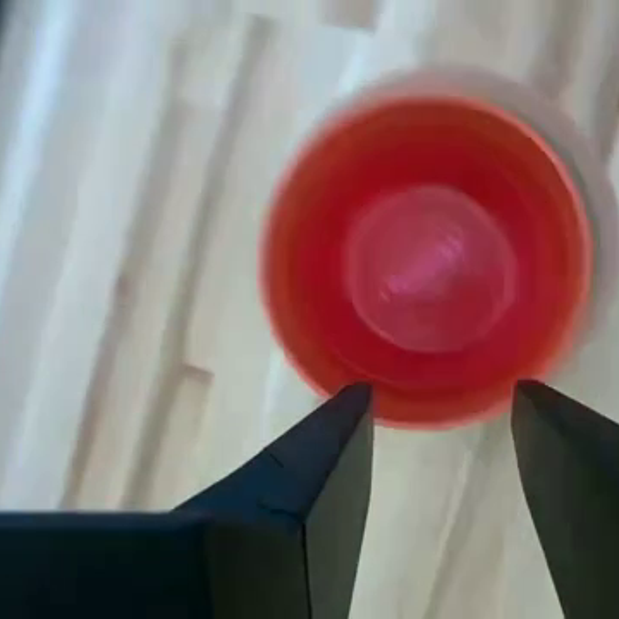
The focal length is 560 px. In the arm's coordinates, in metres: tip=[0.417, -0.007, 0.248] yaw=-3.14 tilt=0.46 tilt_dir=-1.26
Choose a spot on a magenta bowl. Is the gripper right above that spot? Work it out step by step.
Magenta bowl: at (429, 274)
Where the gripper would land: (457, 384)
Offset right in the image ≈ -0.016 m
Offset up in the image ≈ 0.059 m
Image right, in the arm's axes = (cos(yaw), sin(yaw)) = (cos(-3.14), sin(-3.14)) = (-1.000, -0.002)
Image up, in the arm's axes = (-sin(yaw), cos(yaw)) = (0.002, -1.000)
Move = offset right · image right + offset up · image up = -0.016 · (-1.000, -0.002) + 0.059 · (0.002, -1.000) = (0.016, -0.059) m
New position = tip + move = (0.417, -0.007) + (0.016, -0.059) = (0.433, -0.066) m
Length of the move = √(0.016² + (-0.059)²) = 0.061 m
Lined up (within 0.02 m)? 0.061 ≥ 0.02, so no
